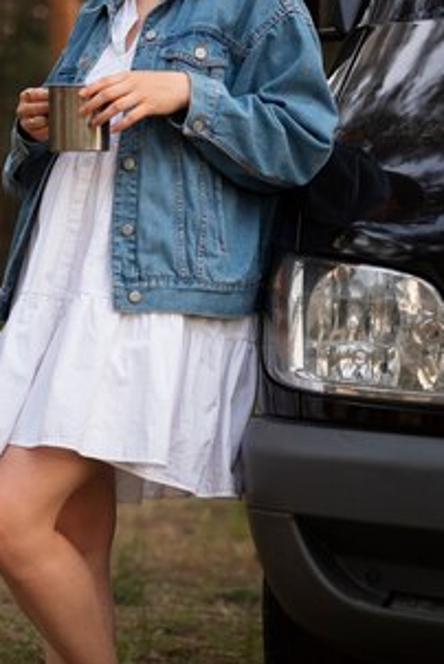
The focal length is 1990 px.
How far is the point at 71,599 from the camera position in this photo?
3464mm

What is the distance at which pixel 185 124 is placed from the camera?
3242 millimetres

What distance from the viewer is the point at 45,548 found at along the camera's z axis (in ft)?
11.2

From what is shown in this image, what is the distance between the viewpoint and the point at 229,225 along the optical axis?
3.37 meters

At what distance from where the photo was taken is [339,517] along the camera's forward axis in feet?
9.99

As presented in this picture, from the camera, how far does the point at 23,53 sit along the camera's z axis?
19821 mm

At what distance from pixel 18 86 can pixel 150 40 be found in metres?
16.6

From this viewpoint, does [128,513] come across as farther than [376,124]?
Yes

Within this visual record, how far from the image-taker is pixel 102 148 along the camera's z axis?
3.22m

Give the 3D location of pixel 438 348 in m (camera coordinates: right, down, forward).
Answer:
(0.33, 0.02, 3.04)

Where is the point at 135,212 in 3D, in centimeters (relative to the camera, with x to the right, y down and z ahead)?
(-15, -20, 336)

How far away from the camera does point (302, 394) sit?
3.15m

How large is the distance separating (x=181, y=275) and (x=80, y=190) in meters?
0.26

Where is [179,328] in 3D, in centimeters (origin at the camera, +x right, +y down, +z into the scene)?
(-7, -1, 334)

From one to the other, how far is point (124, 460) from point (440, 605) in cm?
58

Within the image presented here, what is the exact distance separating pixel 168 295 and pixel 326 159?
35 centimetres

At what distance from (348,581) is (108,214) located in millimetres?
754

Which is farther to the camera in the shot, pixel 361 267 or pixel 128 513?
pixel 128 513

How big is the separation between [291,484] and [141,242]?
51cm

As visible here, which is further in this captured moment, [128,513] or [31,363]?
[128,513]

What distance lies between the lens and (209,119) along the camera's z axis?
3.24 meters
